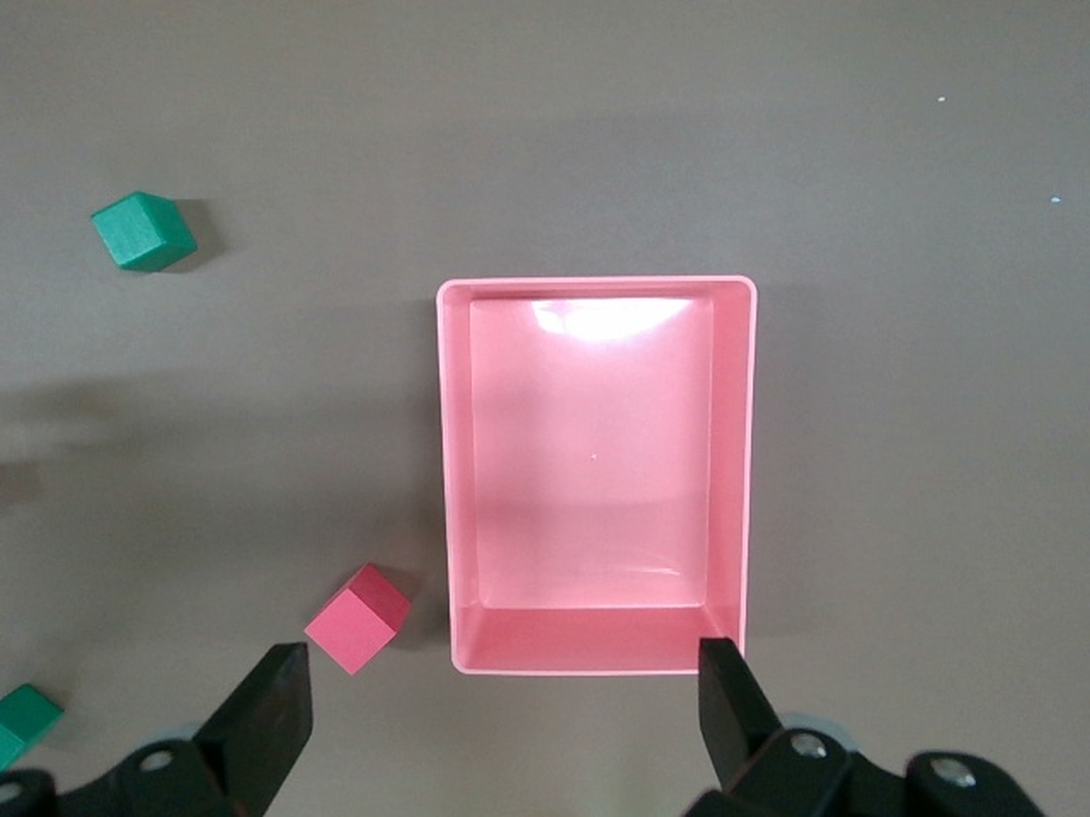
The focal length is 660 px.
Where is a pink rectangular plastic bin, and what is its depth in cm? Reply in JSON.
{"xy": [600, 392], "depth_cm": 60.2}
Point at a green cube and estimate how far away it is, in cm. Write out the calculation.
Pixel: (142, 228)
Edge pixels: (110, 251), (179, 214)
Apparent size = √((179 - 110)² + (251 - 214)²) = 78 px
True size ≈ 6.4 cm
Distance = focal length × true size / apparent size = 660 × 6.4 / 78 = 54.2 cm
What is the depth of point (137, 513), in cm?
63.6
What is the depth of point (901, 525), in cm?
61.5
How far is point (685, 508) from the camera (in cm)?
61.5
